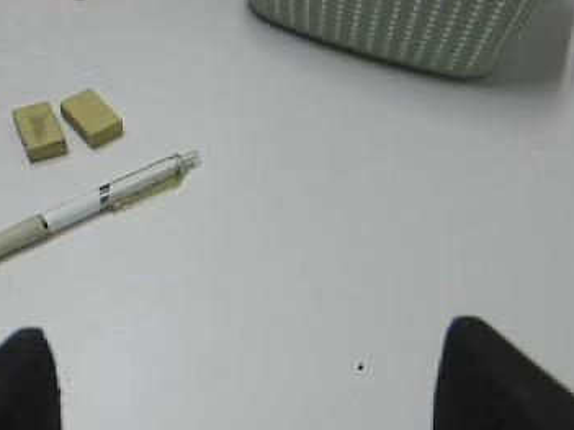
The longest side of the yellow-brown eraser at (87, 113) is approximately 3.4 cm.
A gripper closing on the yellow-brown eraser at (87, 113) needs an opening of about 2.4 cm.
